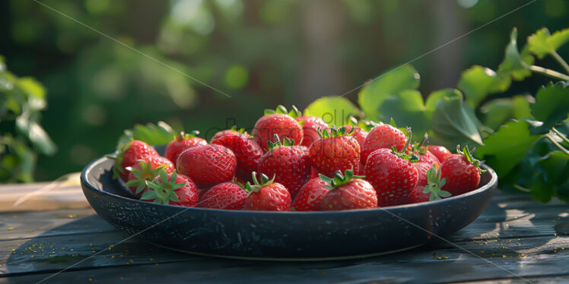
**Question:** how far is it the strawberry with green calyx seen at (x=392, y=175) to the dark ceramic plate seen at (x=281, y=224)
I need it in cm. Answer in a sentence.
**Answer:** The 3D distance between the strawberry with green calyx seen at (x=392, y=175) and the dark ceramic plate seen at (x=281, y=224) comes to 10.5cm.

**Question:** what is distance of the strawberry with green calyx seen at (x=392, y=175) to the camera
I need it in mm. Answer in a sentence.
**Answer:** The range from the camera to the strawberry with green calyx seen at (x=392, y=175) is 506mm.

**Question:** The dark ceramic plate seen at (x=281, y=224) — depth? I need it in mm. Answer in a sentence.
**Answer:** The z-distance from the camera to the dark ceramic plate seen at (x=281, y=224) is 435mm.

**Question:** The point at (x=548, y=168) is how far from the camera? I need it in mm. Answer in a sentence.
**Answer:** From where the picture was taken, the point at (x=548, y=168) is about 598mm away.

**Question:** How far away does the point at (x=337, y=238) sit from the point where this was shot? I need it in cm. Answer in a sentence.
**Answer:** The point at (x=337, y=238) lies at roughly 44.2cm from the camera.

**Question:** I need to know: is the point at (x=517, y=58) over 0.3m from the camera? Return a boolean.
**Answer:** True

